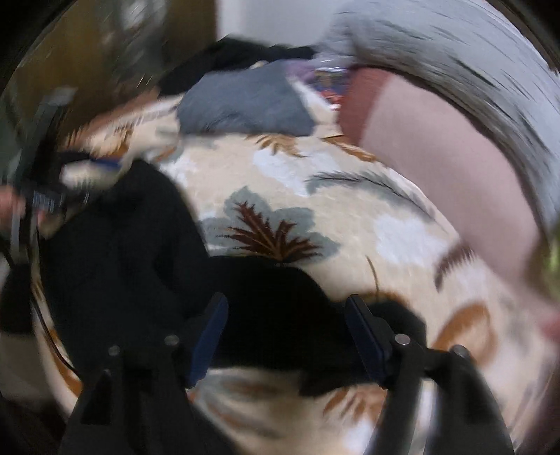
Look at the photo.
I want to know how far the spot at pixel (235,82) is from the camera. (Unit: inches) about 13.8 inches
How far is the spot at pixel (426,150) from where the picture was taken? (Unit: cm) about 29.9 centimetres
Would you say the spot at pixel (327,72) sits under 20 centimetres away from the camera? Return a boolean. false
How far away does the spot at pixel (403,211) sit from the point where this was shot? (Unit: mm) about 290 millimetres
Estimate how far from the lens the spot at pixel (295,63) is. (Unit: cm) about 38.2 centimetres
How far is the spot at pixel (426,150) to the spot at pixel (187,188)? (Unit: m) about 0.400 metres
